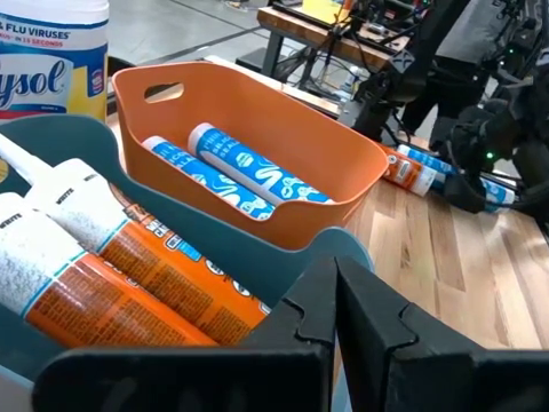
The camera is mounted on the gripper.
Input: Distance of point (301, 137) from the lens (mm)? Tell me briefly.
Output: The distance between the lens and point (301, 137) is 499 mm.
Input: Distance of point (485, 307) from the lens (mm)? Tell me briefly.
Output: The distance between the lens and point (485, 307) is 451 mm.
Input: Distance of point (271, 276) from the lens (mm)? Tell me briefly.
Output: The distance between the lens and point (271, 276) is 318 mm.
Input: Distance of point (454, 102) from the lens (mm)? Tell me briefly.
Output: The distance between the lens and point (454, 102) is 1753 mm.
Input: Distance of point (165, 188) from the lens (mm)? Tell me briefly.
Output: The distance between the lens and point (165, 188) is 364 mm.
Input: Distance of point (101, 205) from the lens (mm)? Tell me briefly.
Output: The distance between the lens and point (101, 205) is 252 mm.
